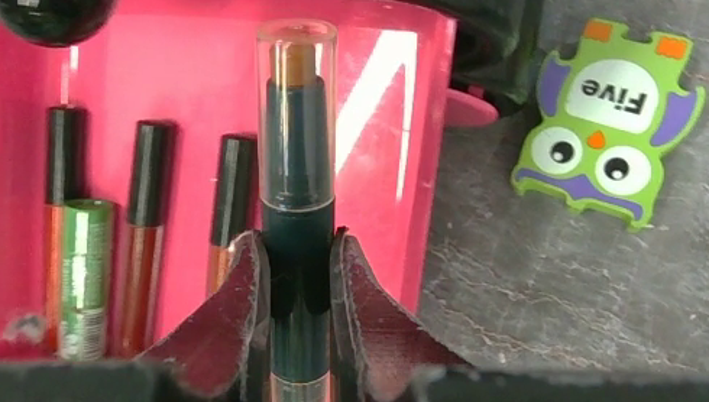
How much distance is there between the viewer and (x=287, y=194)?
0.13 m

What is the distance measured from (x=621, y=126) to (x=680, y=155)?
2.9 cm

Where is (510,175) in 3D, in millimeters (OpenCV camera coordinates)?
(61, -10, 253)

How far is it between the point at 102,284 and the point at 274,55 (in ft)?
0.52

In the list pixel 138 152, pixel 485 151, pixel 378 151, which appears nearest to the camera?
pixel 378 151

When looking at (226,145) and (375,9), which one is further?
(226,145)

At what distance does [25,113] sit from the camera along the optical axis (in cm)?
23.2

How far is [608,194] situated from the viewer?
22.5 centimetres

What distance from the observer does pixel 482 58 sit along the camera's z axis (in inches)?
7.14

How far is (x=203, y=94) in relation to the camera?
22.0 cm

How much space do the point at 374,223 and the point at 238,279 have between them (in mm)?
94

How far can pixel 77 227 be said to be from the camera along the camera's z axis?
0.23m

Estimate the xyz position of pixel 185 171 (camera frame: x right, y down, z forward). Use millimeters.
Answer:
(-62, -11, 226)

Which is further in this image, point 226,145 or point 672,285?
point 672,285

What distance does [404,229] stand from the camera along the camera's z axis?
0.18m

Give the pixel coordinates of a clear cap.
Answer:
[297,119]

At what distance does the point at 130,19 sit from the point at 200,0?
0.03 meters

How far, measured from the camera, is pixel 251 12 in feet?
0.69
